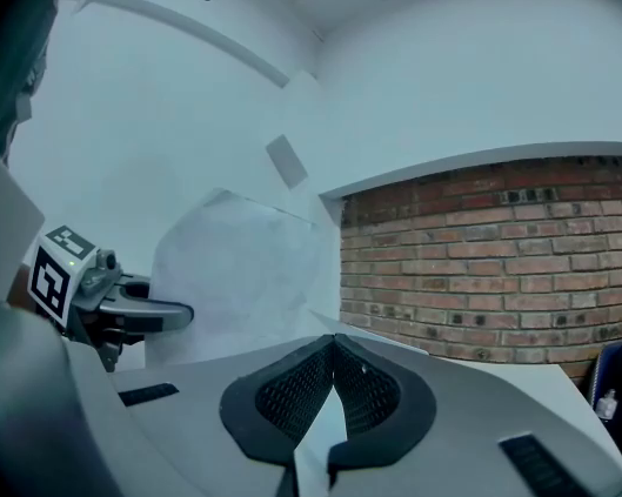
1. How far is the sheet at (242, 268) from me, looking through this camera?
~213 mm
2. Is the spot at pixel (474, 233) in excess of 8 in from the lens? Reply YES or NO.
YES
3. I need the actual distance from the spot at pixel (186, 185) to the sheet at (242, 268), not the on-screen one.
~560 mm
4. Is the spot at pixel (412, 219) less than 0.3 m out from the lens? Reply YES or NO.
NO
